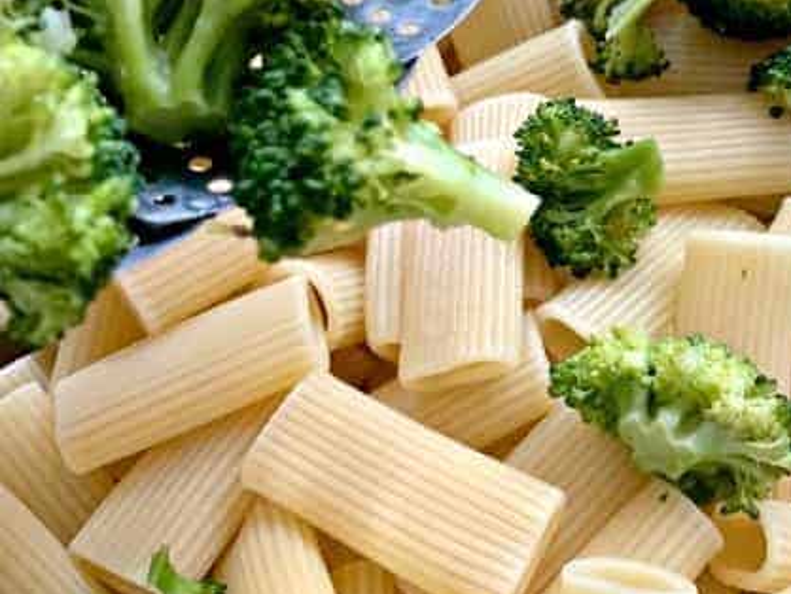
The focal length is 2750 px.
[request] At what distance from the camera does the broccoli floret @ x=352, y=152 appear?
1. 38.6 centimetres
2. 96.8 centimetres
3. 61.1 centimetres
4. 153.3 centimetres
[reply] 1. 38.6 centimetres
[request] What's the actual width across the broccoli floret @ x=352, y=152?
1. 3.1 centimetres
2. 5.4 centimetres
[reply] 1. 3.1 centimetres
